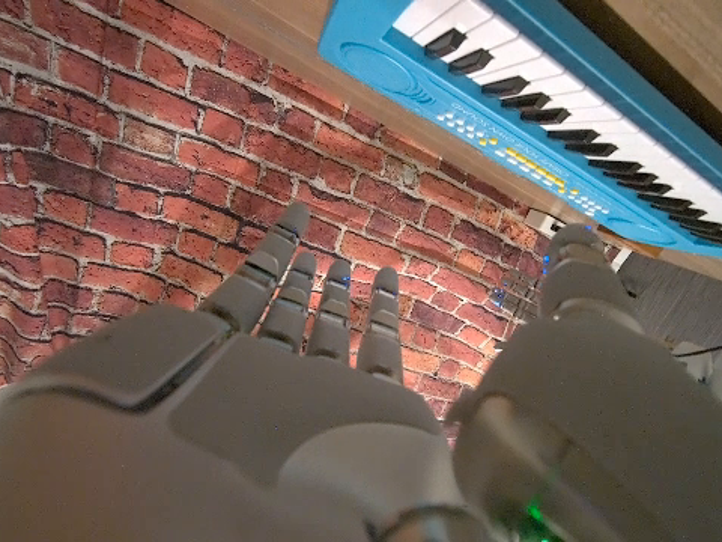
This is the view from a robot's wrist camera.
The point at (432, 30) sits 20 centimetres from the camera.
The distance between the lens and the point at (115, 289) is 83 centimetres.
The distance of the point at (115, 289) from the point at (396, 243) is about 72 centimetres.
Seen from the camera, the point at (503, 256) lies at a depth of 102 centimetres.
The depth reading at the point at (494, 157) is 33 centimetres.
